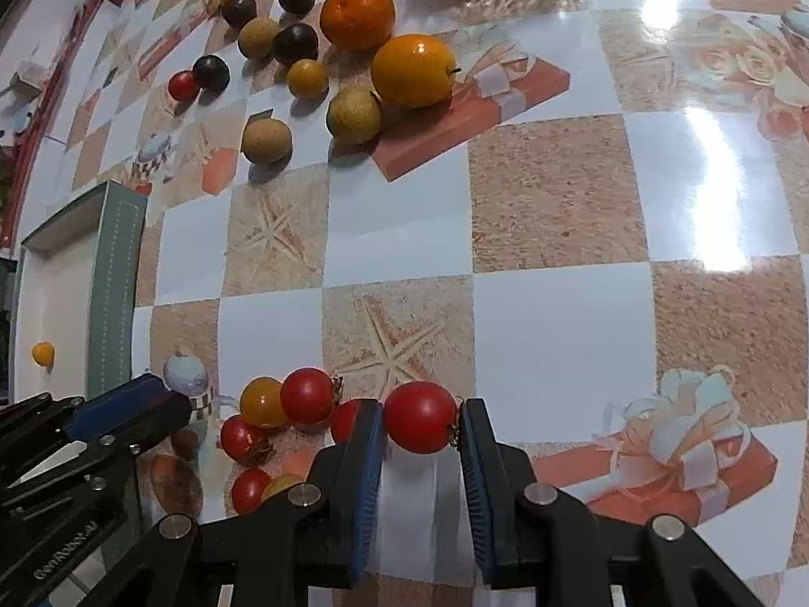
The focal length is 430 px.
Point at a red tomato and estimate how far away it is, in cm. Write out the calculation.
Location: (420, 413)
Endpoints: (414, 452), (424, 381)
Size in the image = √((424 − 414)² + (452 − 381)²) = 72 px
Real size ≈ 2.1 cm
Depth = focal length × real size ÷ size in the image = 430 × 2.1 ÷ 72 = 12.5 cm
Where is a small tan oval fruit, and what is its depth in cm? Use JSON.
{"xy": [264, 143], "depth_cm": 19.0}
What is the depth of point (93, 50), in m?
0.372
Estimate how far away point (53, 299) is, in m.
0.294
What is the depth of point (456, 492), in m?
0.153
